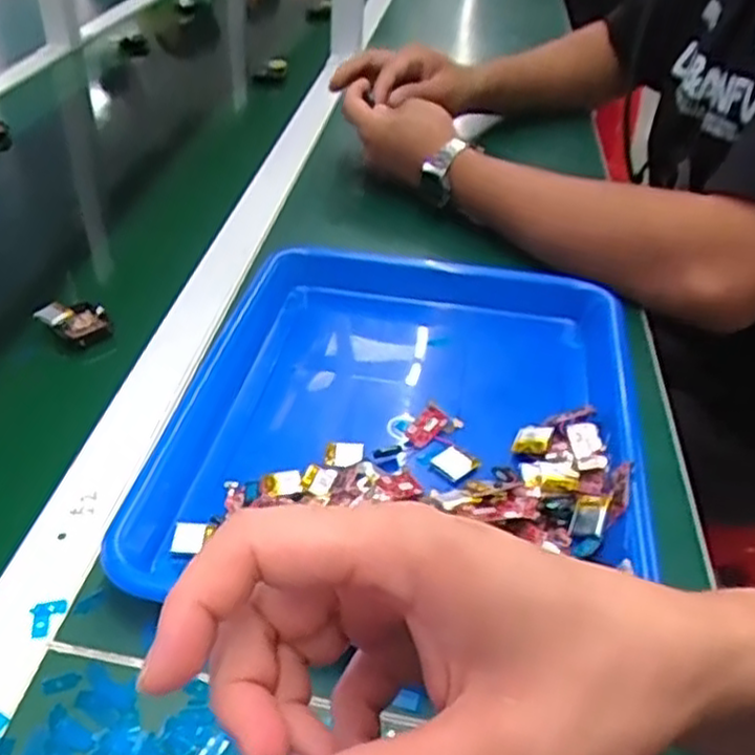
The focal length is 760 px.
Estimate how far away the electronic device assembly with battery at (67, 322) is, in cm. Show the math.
Endpoints: (33, 317), (110, 319)
True span ≈ 5.5 cm
Span in the image = √((110 - 33)² + (319 - 317)²) = 77 px
Depth = focal length × true span / span in the image = 760 × 5.5 / 77 = 54.3 cm
